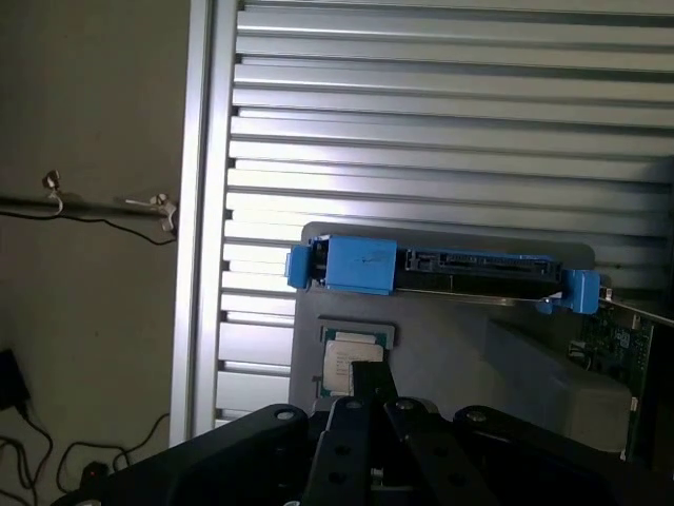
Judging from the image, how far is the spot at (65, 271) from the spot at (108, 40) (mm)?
687
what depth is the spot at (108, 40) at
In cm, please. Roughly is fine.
119
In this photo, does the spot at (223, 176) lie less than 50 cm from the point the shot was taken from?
yes
